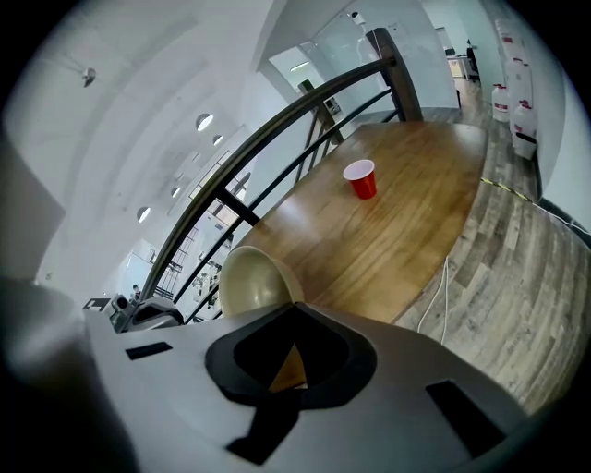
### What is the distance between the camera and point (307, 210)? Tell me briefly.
Approximately 0.471 m.

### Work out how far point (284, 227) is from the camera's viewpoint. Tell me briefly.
Estimated at 0.497 m.

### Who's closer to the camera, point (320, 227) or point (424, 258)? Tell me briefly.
Looks like point (424, 258).

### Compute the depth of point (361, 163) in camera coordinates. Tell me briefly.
About 0.308 m.

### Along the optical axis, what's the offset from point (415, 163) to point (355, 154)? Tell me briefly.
0.209 m, approximately.

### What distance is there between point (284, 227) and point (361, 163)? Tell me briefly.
They're about 0.318 m apart.

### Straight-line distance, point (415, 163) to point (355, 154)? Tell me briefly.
approx 0.261 m

